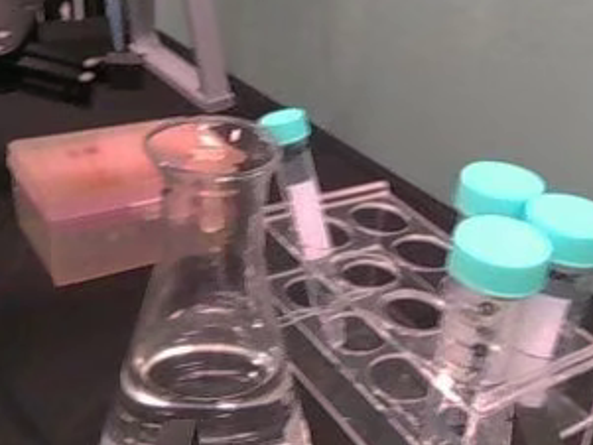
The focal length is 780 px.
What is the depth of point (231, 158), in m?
0.260
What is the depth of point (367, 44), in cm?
115.0
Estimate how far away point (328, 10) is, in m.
1.207
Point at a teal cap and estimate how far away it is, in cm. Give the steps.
Location: (499, 256)
Edge pixels: (452, 247), (546, 266)
Apparent size = √((546 − 452)² + (266 − 247)²) = 96 px
Actual size ≈ 3.2 cm
Distance from the camera = focal length × actual size ÷ apparent size = 780 × 3.2 ÷ 96 = 26.0 cm
